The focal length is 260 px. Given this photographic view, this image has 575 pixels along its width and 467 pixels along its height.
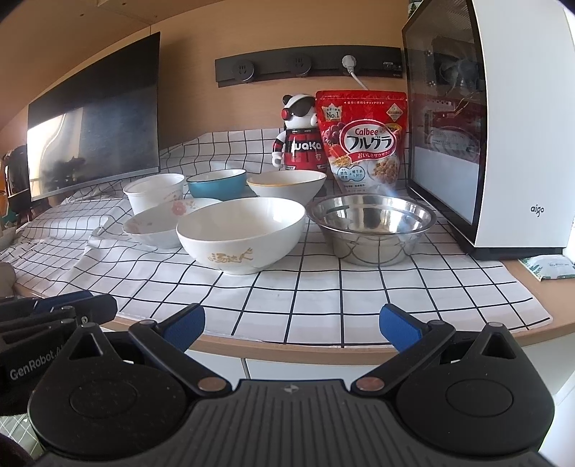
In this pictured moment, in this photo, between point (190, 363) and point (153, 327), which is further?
point (153, 327)

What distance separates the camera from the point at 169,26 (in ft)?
1.896

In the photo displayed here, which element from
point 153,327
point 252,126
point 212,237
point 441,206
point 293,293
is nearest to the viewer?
point 153,327

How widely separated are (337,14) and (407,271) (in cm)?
66.9

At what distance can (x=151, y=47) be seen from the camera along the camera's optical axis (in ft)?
1.729

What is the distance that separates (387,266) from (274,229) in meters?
0.164

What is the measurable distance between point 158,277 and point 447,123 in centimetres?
49.8

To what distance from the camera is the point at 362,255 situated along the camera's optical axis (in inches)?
12.20

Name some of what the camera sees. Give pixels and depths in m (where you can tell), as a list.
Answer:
- small packet (550, 268)
- steel bowl (372, 224): 0.376 m
- deep white bowl (153, 192): 0.478 m
- yellow-rimmed white bowl (285, 185)
- shallow floral bowl (155, 224): 0.474 m
- blue bowl (215, 185): 0.526 m

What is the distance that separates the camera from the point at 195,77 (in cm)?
63.9

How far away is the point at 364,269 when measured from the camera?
1.008 feet

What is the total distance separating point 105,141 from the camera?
621 millimetres

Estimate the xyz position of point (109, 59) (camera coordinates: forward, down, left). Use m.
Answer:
(0.550, -0.569, 0.567)

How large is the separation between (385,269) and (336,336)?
12.4 centimetres

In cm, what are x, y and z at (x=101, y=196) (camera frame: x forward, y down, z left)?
(72.7, -15.0, 63.1)

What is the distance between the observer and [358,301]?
25.6 cm

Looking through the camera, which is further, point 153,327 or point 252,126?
point 252,126

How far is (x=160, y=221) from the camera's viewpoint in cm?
48.4
